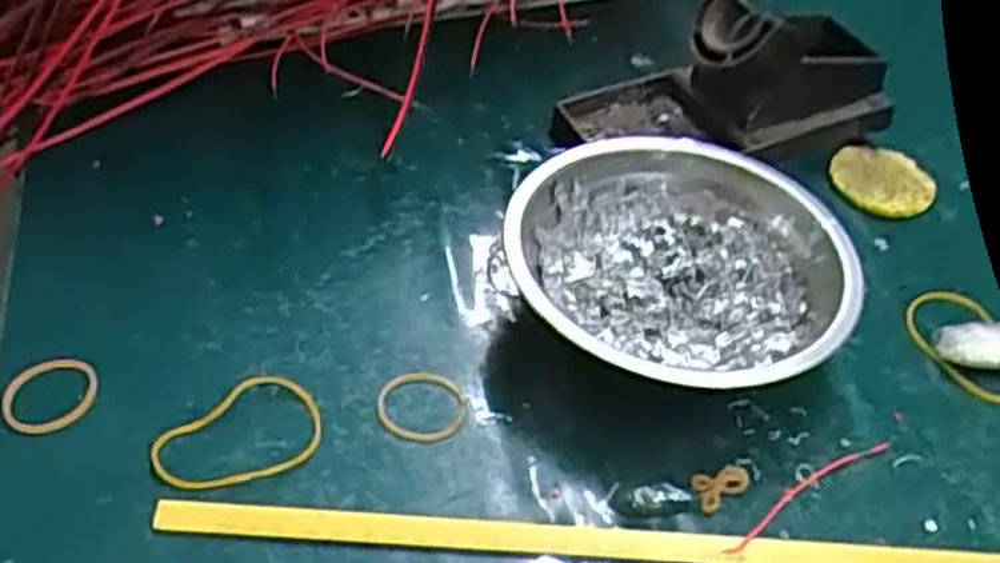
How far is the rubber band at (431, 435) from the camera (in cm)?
33.8
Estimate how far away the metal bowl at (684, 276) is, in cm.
36.7
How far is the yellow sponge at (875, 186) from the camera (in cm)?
44.9
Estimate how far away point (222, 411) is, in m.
0.320
